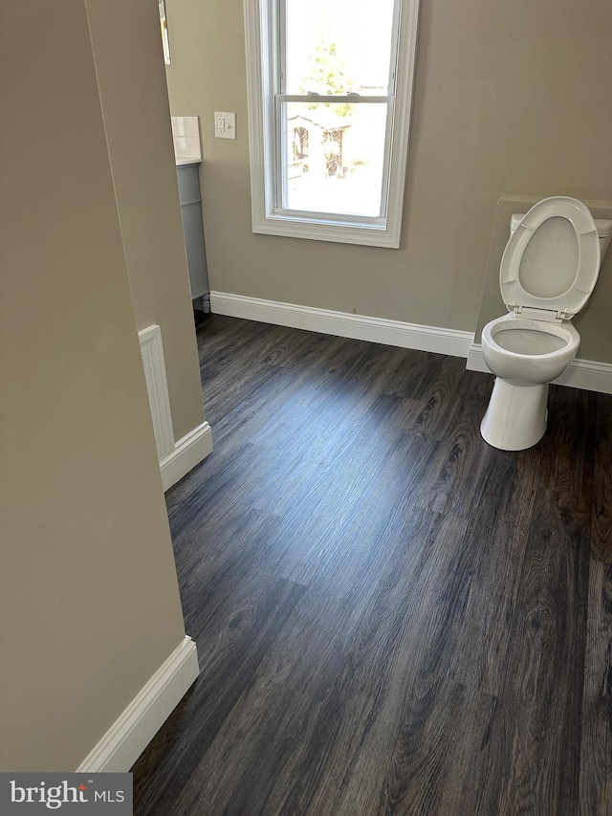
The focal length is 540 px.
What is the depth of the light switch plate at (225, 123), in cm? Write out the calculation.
Opposite edges: (225, 112), (225, 139)
True size ≈ 15.3 cm
Apparent size = 139 - 112 = 27 px
Depth = focal length · true size / apparent size = 540 · 15.3 / 27 = 306.0 cm
